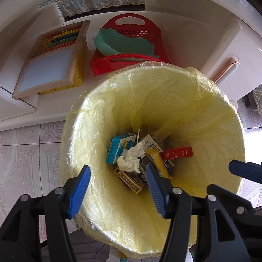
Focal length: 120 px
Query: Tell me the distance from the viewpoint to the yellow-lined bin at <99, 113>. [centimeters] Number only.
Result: 16
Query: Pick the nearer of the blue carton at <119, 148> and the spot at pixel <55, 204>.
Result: spot at pixel <55, 204>
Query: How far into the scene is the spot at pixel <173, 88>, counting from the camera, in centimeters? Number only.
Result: 18
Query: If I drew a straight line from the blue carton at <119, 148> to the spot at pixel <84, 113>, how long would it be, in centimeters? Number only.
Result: 15
